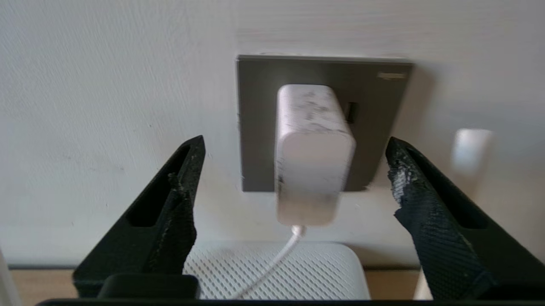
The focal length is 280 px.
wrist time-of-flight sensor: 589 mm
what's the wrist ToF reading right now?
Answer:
The wrist ToF sensor reads 589 mm.
depth of pixel (464, 251)
Answer in mm. A rough figure will do. Say it as you would aloud.
Answer:
Seventy-three millimetres.
Tell me the distance from the camera to the spot at pixel (298, 268). Answer in mm. A rough figure will do. Say it as you would aloud.
Answer:
Two hundred nineteen millimetres.
Are the camera and pixel (153, 76) more than 60 millimetres apart? (yes/no)
Answer:
Yes.
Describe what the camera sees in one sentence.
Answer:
Two black gripper fingers sit either side of a white power adapter plugged into a grey wall plate, with its white cable running down past a pale textured object.
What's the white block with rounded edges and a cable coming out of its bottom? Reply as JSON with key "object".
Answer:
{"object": "power adapter"}
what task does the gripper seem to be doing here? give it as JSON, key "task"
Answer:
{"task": "reaching for a plug, likely to unplug it or having just plugged it in"}
What distance is the wall socket at pixel (379, 127) from the camera at (mm)? A rough figure will do. Say it as you would aloud.
Answer:
One hundred sixty-one millimetres.
